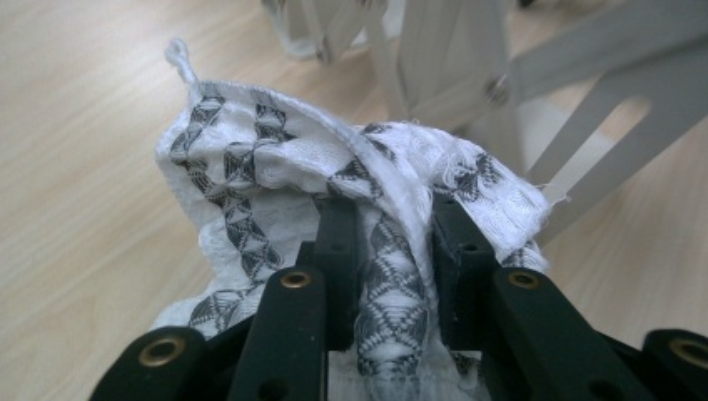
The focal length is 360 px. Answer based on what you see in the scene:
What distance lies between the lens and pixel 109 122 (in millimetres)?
233

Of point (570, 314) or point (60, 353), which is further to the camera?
point (60, 353)

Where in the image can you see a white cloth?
(276, 174)

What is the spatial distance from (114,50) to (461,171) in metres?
0.286

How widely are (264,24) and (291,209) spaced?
0.770 ft

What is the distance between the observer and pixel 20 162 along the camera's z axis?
215 millimetres

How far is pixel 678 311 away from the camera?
0.187m

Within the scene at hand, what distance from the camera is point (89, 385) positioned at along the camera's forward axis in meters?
0.157

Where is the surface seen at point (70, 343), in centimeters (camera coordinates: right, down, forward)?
(-13.0, 6.5, 16.5)

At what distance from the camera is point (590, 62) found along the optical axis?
0.121 m

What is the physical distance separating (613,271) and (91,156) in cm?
31.0

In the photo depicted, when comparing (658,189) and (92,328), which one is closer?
(92,328)

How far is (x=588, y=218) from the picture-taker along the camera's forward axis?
0.213 meters

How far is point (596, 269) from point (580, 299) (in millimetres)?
22

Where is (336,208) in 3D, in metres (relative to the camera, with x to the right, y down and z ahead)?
(-0.005, 0.002, 0.095)

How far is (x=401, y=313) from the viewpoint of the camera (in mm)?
79

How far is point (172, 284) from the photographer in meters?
0.181

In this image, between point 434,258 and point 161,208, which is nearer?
point 434,258
